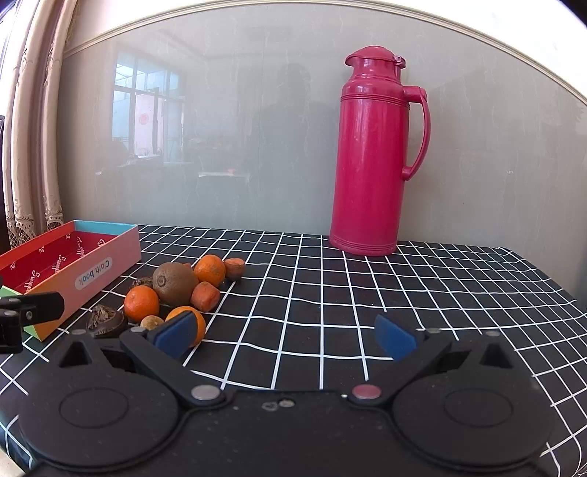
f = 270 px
Q1. nearer the camera? point x=474, y=272 or point x=291, y=213
A1. point x=474, y=272

Q2. nearer the camera? point x=92, y=90 or point x=460, y=319
A2. point x=460, y=319

Q3. nearer the camera? point x=102, y=84 or point x=137, y=305
A3. point x=137, y=305

Q4. Checking: how far is point x=140, y=124 from my camera right now? Round it. Don't use digits.
A4. fifty-two centimetres

Q5. Q: distance between point x=291, y=213 and point x=460, y=319? Round it. Don't use digits.
A5. thirty-nine centimetres

Q6. Please determine how far apart point x=92, y=90 and point x=102, y=84 are. Round it. Don't use digits.
A6. four centimetres

Q7. What's the distance between point x=474, y=272 and point x=140, y=124? Round it. Don't use digits.
A7. seventy-six centimetres

